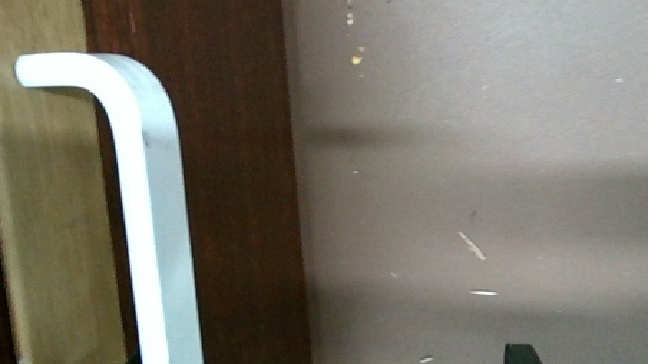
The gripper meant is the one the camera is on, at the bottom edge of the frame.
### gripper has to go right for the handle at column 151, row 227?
nope

